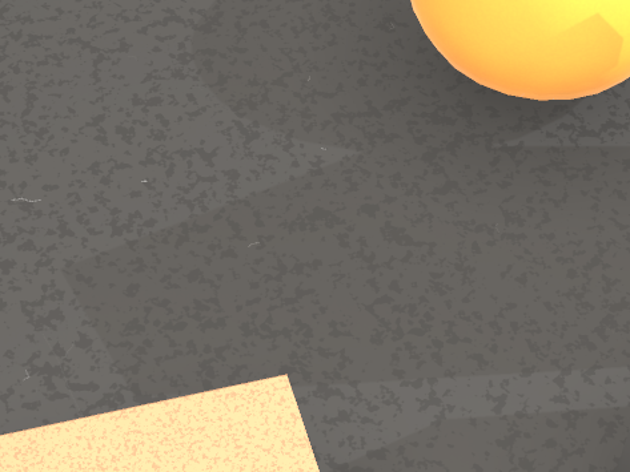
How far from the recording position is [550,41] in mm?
467

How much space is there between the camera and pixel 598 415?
445mm

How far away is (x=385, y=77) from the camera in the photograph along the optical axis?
1.698 feet

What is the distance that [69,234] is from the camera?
0.476 metres

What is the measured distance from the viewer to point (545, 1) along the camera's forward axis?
46.2 cm

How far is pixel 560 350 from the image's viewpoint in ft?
1.499

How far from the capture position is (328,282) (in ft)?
1.537

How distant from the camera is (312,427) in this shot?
439 millimetres
